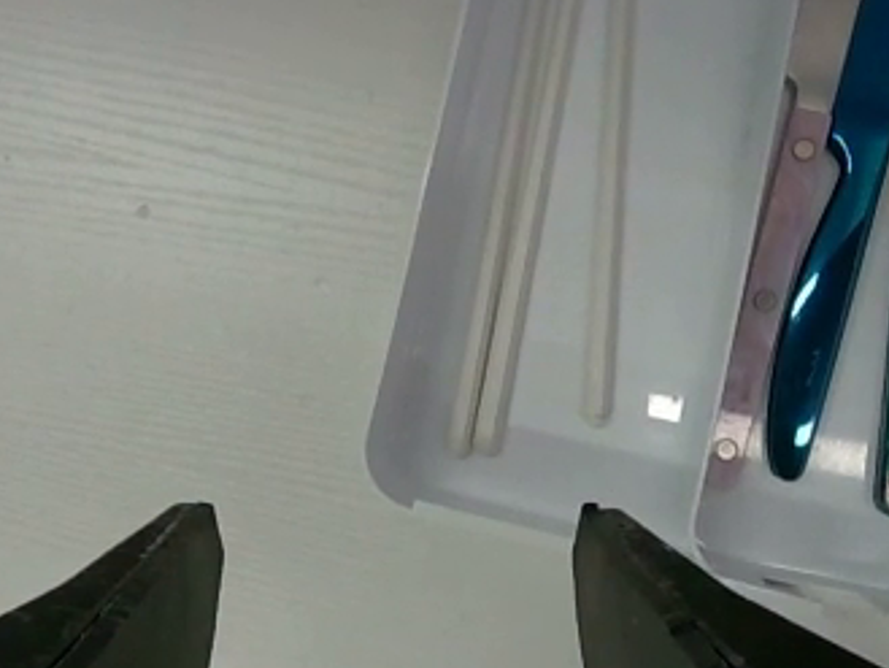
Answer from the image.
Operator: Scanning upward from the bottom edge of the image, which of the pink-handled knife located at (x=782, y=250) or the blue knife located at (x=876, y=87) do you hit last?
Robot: The blue knife
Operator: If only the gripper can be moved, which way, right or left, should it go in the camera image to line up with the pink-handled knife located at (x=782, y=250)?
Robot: Right
